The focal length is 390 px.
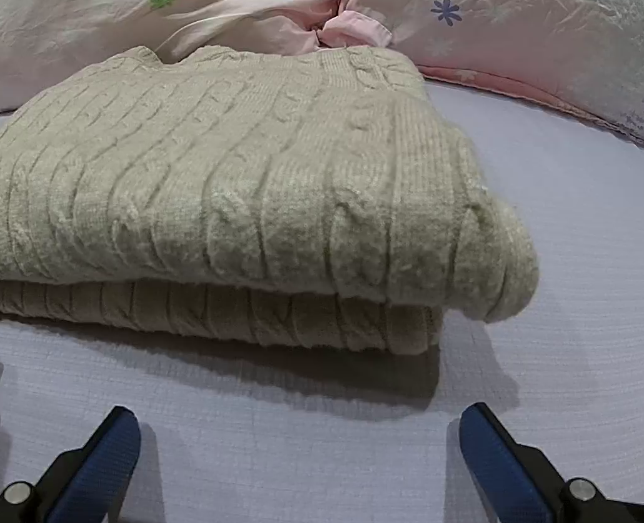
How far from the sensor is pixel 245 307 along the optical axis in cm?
11.2

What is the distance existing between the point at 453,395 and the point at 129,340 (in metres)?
0.120

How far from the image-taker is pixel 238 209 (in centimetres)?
8.6

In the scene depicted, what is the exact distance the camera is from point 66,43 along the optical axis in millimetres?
219

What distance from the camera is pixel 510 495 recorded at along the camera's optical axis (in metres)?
0.073

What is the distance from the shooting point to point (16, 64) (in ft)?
0.718

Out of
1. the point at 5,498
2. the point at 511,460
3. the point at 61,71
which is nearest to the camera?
the point at 5,498

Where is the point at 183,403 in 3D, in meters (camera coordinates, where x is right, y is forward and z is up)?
(-0.047, 0.116, -0.047)

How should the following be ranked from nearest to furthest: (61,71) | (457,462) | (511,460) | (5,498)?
(5,498) < (511,460) < (457,462) < (61,71)

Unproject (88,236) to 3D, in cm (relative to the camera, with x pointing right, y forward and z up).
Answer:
(-6.5, 9.3, 0.9)

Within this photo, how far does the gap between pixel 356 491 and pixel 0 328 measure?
0.170m

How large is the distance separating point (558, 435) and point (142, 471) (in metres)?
0.145

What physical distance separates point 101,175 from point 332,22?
23.2 cm

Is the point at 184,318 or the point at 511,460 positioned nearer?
the point at 511,460

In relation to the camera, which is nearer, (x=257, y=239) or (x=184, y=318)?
(x=257, y=239)

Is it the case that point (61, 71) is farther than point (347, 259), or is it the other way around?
point (61, 71)

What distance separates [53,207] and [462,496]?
0.509 feet

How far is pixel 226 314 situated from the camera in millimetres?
114

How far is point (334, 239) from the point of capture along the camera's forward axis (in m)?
0.085

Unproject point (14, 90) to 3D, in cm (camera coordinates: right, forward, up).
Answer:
(-27.1, 23.6, 16.8)

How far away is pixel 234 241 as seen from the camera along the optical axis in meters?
0.087

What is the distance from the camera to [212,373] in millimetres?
124

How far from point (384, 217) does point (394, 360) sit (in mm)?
64
